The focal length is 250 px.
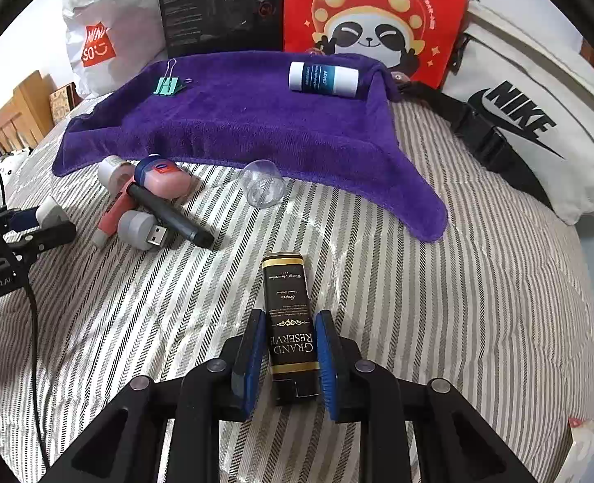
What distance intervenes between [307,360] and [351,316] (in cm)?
3.5

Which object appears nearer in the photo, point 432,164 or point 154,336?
point 154,336

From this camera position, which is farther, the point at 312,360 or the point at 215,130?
the point at 215,130

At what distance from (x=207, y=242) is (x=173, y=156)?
0.310ft

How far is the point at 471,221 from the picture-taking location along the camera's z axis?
16.8cm

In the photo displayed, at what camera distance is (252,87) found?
259 millimetres

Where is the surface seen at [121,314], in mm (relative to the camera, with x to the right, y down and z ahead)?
(-104, 42, 119)

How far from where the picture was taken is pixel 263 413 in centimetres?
9.7

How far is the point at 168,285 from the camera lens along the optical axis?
13.2cm

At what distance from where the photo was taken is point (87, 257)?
13.8 centimetres

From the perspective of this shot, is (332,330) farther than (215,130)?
No

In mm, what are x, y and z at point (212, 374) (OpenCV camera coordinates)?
(-27, 43, 70)

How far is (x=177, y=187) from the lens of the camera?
153 millimetres

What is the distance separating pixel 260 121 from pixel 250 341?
0.195 metres

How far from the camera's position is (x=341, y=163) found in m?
0.157

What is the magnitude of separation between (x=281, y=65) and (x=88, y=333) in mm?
347

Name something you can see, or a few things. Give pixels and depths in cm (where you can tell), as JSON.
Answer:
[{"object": "grey USB stick", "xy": [142, 229], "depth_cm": 13.1}, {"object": "clear plastic cap", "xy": [263, 181]}]

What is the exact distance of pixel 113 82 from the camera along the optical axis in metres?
0.297
